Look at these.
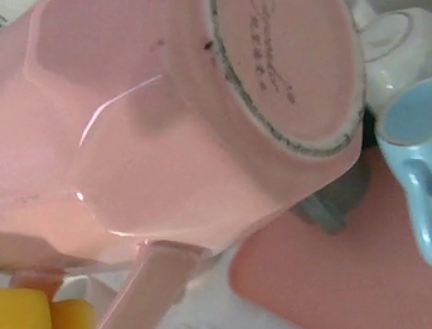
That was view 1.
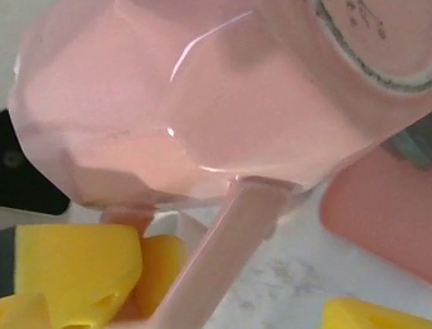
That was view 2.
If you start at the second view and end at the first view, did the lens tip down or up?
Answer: Up
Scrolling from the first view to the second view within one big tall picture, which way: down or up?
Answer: Down
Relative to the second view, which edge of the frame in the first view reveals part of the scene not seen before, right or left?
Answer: Right
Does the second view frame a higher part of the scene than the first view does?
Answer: No
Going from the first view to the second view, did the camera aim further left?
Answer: Yes
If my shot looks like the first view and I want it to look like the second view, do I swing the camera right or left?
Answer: Left
